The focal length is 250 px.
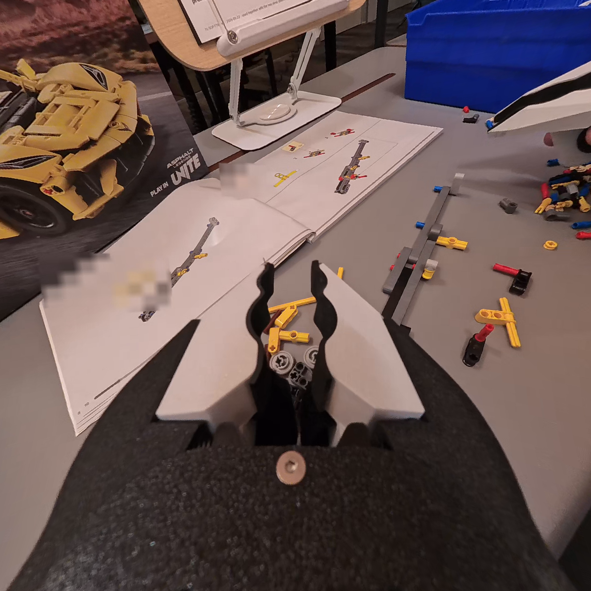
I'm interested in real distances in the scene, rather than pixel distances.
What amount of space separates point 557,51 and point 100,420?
0.50 metres

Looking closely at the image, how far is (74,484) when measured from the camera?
0.05 meters

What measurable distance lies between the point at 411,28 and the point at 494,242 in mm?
364

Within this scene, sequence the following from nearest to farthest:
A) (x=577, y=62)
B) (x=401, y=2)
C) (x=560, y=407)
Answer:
(x=560, y=407), (x=577, y=62), (x=401, y=2)

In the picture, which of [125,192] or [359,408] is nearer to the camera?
[359,408]

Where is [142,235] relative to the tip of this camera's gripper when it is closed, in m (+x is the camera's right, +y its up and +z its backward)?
(-0.190, 0.060, -0.155)

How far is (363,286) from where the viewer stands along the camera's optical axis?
0.728 feet

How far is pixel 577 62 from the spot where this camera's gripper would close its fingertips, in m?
0.41

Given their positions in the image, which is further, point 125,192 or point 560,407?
point 125,192

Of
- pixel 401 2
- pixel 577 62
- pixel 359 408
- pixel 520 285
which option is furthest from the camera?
pixel 401 2

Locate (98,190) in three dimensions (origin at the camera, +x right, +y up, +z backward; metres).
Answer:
(-0.236, 0.126, -0.296)

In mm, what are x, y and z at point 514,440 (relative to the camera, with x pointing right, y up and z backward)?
(125, -83, -142)

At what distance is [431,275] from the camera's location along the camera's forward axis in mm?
207

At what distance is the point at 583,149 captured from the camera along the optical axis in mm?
193

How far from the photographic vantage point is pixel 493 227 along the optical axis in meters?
0.23

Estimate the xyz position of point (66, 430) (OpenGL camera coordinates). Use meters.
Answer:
(-0.178, -0.104, -0.192)

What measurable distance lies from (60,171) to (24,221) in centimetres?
6.4

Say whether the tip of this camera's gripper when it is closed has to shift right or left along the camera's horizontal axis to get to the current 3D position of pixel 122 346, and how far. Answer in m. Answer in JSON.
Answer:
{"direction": "left", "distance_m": 0.159}

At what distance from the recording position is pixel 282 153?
0.39m

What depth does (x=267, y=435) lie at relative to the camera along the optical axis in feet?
0.54

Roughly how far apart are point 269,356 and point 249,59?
2.68 meters

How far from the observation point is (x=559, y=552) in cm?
11.5

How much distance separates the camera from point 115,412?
0.06m

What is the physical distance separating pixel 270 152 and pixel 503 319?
15.35 inches

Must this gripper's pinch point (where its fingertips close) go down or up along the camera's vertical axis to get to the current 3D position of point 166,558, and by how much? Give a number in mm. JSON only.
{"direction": "down", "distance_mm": 56}

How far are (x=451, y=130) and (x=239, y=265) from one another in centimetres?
35.4
